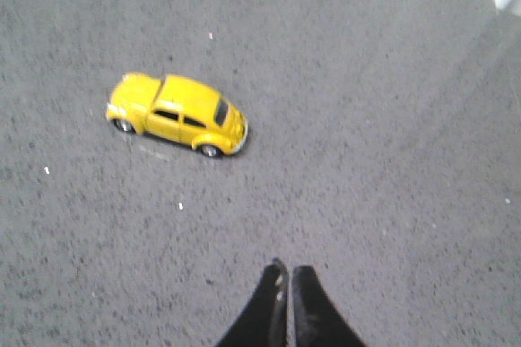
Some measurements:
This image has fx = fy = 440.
Hey, how wide's the yellow beetle at (176, 108)? The yellow beetle at (176, 108) is roughly 50 mm across.
What is the longest dimension of the yellow beetle at (176, 108)? At its longest, the yellow beetle at (176, 108) measures roughly 109 mm.
Compute the depth of the yellow beetle at (176, 108) in camera coordinates. In this image, the depth of the yellow beetle at (176, 108) is roughly 332 mm.
